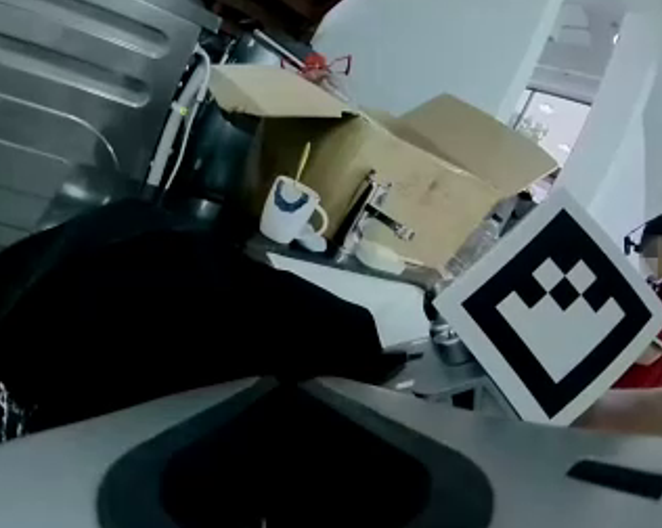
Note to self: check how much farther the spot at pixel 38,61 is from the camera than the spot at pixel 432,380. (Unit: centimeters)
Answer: approx. 18.4 centimetres
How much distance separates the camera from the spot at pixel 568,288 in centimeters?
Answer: approx. 9.5 centimetres
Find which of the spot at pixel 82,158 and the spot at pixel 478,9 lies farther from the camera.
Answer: the spot at pixel 478,9
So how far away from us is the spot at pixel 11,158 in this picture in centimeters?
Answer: approx. 37.7 centimetres
